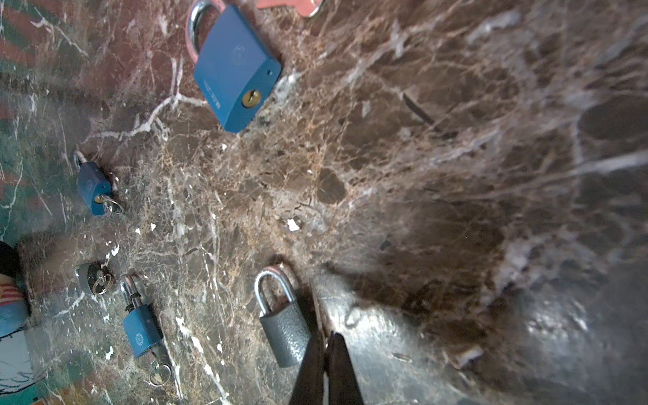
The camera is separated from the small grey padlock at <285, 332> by 0.122 meters.
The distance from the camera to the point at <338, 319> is 0.120 meters.
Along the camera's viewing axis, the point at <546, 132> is 0.078 meters out.
